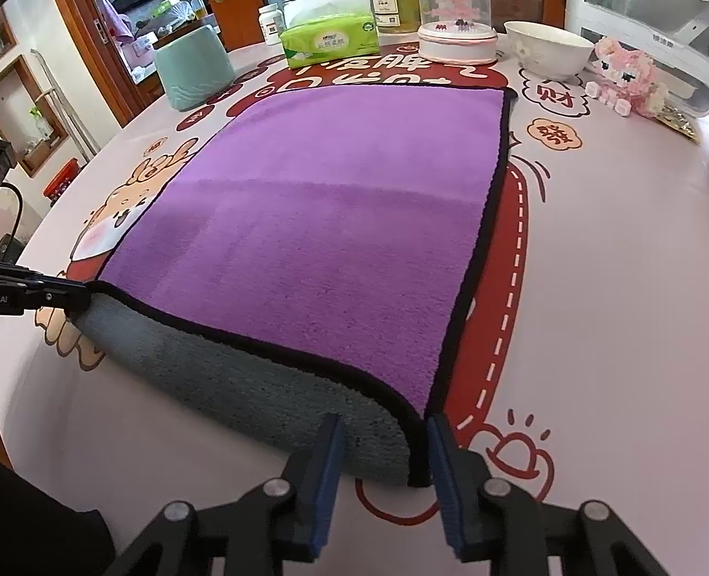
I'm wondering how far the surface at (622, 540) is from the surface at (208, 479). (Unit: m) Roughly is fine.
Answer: 0.17 m.
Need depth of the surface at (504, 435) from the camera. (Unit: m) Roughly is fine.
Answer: 0.12 m.
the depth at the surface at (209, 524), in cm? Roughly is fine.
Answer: 6 cm.
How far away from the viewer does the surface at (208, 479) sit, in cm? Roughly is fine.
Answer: 14 cm.
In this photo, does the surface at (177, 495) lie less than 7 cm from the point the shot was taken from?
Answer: No.
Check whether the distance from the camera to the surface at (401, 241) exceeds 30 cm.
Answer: No.
